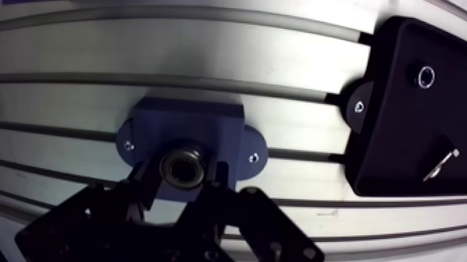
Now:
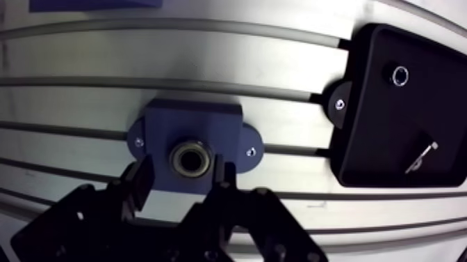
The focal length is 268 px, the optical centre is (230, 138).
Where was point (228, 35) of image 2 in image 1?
[234, 25]
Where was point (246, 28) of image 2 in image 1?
[255, 18]
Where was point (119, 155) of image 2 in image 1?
[109, 158]
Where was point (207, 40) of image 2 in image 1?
[209, 31]
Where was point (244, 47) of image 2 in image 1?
[252, 39]
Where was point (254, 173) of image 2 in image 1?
[256, 180]
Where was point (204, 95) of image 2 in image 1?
[205, 93]
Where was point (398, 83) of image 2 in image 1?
[423, 84]
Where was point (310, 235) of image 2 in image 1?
[317, 242]
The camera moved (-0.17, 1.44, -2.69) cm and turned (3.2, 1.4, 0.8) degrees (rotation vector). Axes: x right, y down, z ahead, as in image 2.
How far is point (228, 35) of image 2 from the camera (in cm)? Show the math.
Same point in image 1: (234, 25)
Lens distortion: too large to triangulate
Depth ≈ 19.5 cm
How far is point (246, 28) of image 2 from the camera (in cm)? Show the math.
Same point in image 1: (255, 18)
Lens distortion: too large to triangulate
Depth ≈ 19.9 cm
